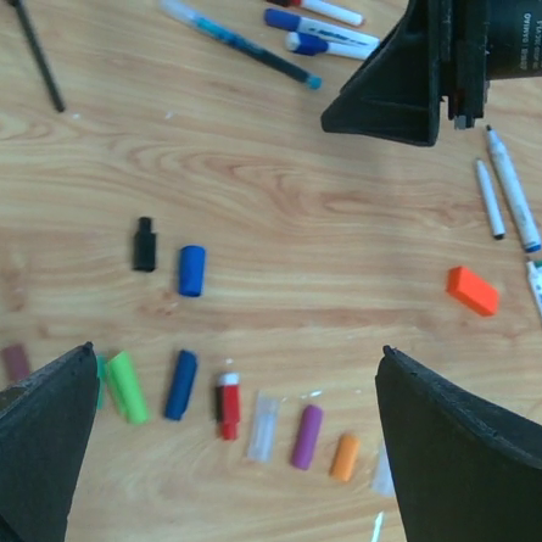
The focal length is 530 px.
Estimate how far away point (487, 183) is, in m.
0.516
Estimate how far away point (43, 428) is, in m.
0.106
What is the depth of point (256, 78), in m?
0.412
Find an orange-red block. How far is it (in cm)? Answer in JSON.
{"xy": [468, 289], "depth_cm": 45.6}
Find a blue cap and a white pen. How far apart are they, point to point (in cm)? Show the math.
Blue cap: pixel (193, 255), depth ~ 33.4 cm
White pen: pixel (497, 149), depth ~ 53.4 cm
Difference in the image plane ~ 31.7 cm
Depth difference = 53.4 - 33.4 = 20.0 cm
Distance = sqrt(difference in the image plane**2 + depth difference**2) = sqrt(31.7**2 + 20.0**2) = 37.5 cm
